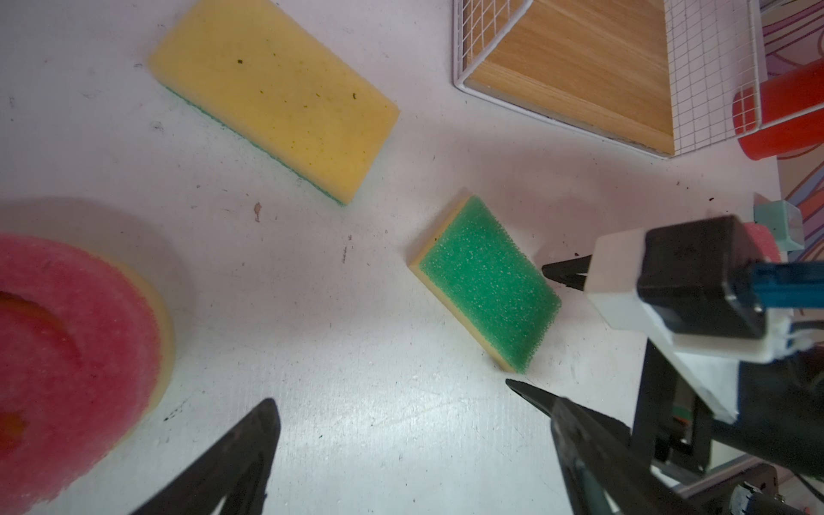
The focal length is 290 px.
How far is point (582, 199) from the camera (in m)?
0.283
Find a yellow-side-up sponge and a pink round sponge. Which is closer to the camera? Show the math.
Yellow-side-up sponge: pixel (276, 98), depth ≈ 16.0 cm
Pink round sponge: pixel (75, 356), depth ≈ 10.9 cm
Compare the depths: 10.9 < 16.0
Closer to the camera: pink round sponge
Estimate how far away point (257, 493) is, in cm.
8.3
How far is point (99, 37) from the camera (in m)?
0.148
